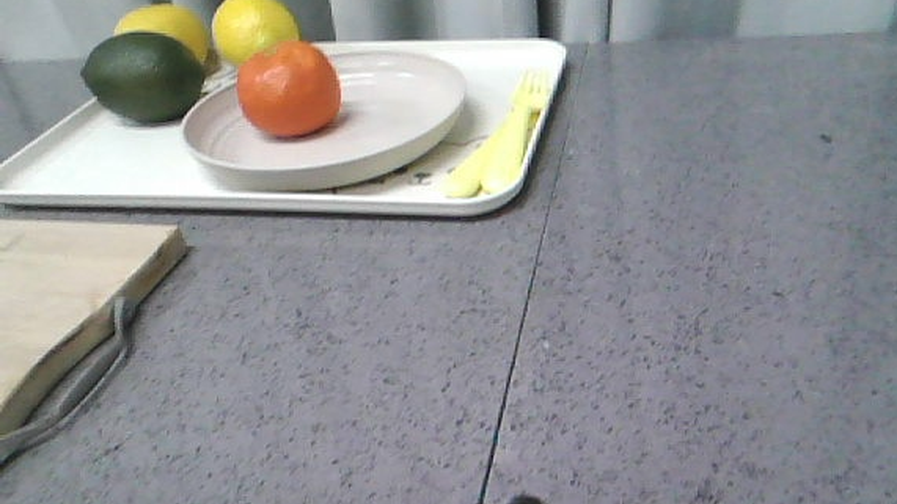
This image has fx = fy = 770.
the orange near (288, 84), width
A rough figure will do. 70 mm
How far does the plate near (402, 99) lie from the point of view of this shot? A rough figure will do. 605 mm
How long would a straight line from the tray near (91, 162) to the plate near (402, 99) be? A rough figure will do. 233 mm
